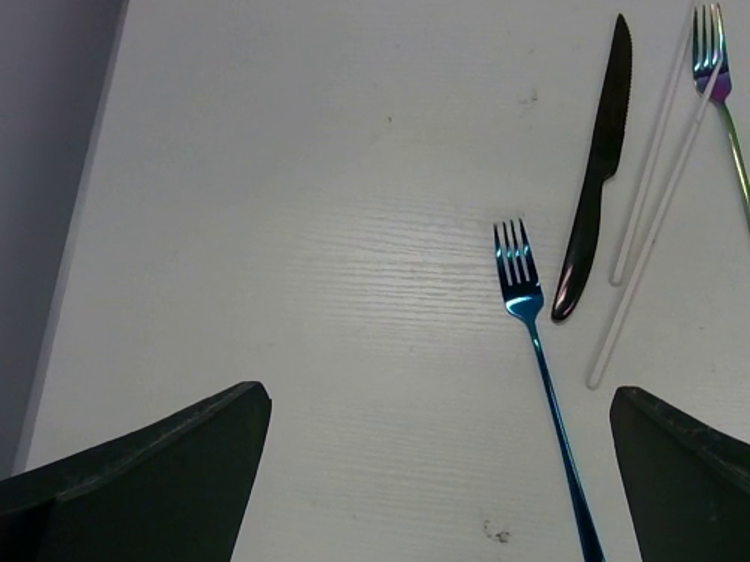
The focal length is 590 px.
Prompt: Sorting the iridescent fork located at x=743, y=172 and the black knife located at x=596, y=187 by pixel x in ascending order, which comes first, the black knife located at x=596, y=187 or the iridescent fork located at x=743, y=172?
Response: the black knife

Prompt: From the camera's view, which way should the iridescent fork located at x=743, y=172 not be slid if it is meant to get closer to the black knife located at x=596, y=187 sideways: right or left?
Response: right

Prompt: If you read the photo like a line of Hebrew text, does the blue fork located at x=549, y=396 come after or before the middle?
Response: before

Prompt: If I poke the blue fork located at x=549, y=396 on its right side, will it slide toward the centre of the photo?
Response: yes

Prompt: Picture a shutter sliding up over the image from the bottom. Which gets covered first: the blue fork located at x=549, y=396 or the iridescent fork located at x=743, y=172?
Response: the blue fork

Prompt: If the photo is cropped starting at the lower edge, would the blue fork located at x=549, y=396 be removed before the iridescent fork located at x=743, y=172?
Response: yes

